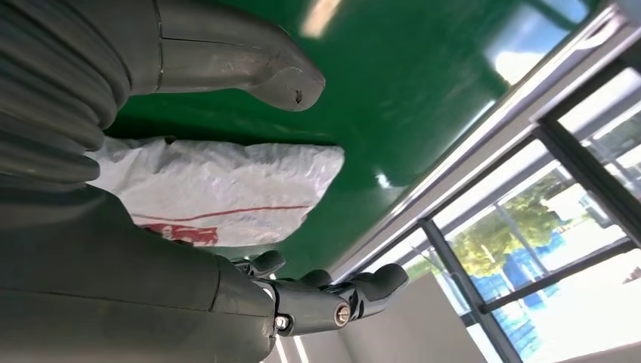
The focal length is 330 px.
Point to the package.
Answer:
(227, 189)

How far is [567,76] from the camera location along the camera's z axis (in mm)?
1778
